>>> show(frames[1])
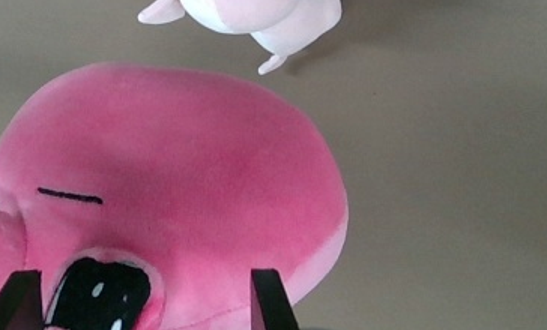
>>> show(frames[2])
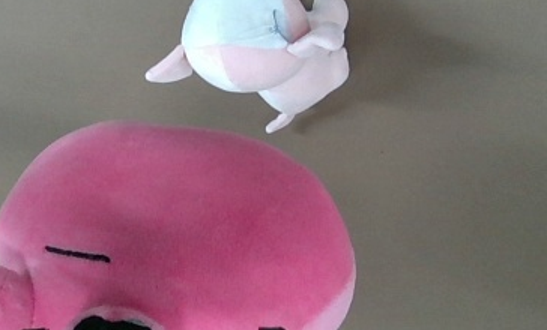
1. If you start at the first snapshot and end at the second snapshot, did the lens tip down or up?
Up
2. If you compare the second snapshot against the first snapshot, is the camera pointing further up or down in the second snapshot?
Up
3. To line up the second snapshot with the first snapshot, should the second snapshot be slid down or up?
Up
